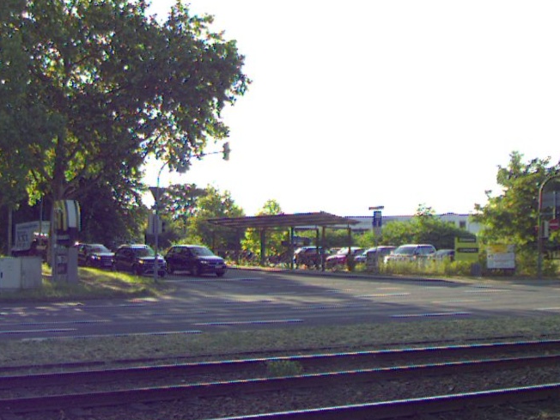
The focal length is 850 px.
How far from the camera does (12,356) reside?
10519mm

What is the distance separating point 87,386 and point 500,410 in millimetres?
4386

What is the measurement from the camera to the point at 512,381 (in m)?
9.53

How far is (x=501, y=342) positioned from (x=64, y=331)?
7.51 m

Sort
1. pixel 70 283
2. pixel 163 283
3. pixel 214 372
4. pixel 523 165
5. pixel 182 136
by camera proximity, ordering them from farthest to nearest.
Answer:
pixel 523 165 → pixel 182 136 → pixel 163 283 → pixel 70 283 → pixel 214 372

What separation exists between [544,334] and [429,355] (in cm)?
332

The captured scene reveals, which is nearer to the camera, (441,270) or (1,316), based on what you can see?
(1,316)

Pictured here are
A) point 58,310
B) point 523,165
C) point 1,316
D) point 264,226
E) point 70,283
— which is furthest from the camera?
point 264,226

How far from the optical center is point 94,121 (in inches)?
1577

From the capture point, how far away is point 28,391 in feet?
29.5

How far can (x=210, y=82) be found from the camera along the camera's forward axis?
44.4 meters

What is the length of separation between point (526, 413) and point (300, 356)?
4.03m

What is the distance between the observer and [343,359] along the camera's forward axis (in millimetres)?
12442

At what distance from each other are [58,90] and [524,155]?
2928 centimetres

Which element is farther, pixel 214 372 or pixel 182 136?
pixel 182 136

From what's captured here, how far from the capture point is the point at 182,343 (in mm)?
12362

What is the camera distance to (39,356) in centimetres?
1059

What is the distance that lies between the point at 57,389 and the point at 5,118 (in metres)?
24.8

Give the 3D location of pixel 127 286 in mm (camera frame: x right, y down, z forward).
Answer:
(-5790, 2751, 31428)

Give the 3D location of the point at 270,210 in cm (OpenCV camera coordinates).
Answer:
(-79, 0, 5696)

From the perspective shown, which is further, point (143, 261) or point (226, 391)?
point (143, 261)

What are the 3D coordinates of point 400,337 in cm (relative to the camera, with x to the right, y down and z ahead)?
(195, 205, 1459)

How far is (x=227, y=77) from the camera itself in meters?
39.6
